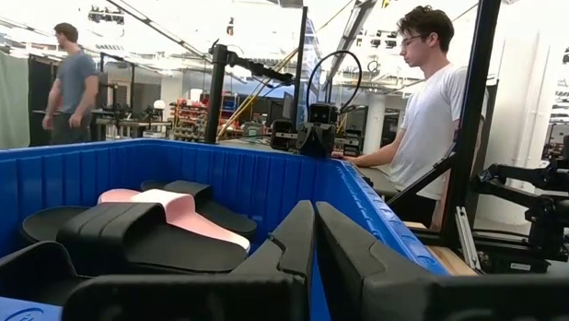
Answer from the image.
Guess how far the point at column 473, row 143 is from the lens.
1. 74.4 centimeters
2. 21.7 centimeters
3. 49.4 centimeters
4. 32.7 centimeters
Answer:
1
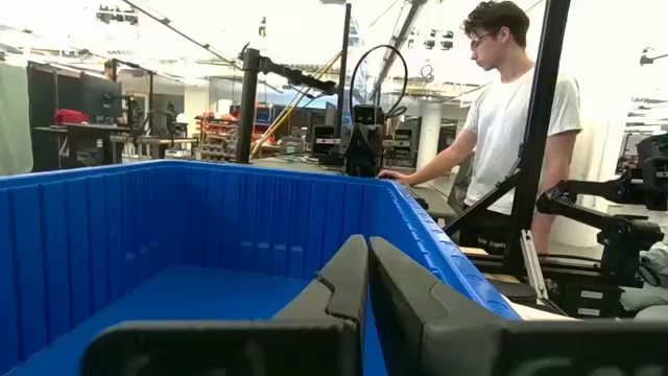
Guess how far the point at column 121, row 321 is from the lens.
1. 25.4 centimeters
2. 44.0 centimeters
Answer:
2
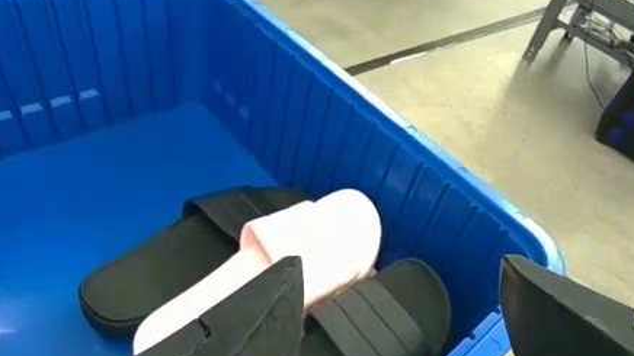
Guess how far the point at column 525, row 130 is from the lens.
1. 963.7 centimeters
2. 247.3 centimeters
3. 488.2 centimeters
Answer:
2
